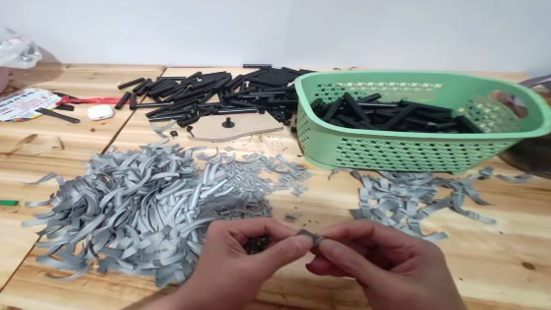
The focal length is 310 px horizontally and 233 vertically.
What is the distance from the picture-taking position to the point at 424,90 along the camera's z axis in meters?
0.575

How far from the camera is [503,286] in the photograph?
40.4 centimetres

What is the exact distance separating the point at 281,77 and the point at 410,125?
1.027ft

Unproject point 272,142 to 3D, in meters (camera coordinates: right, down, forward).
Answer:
(-0.009, -0.030, 0.539)

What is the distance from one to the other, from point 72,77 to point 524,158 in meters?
0.889

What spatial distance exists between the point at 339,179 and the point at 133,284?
320mm

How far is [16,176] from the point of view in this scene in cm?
39.6

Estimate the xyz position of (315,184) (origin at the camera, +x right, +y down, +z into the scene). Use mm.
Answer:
(49, 53, 471)

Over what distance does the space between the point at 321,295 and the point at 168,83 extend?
58.0cm

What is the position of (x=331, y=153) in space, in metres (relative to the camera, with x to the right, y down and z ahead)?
(0.071, -0.005, 0.463)

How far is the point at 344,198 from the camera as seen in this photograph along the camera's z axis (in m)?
0.462

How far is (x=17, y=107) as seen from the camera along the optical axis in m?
0.533

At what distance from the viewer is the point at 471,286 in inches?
15.58

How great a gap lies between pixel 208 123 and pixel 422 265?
39.2cm

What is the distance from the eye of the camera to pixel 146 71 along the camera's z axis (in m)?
0.713

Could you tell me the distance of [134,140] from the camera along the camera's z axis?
497 mm

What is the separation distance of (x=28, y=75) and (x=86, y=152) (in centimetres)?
48.8

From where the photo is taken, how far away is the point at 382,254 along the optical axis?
291mm
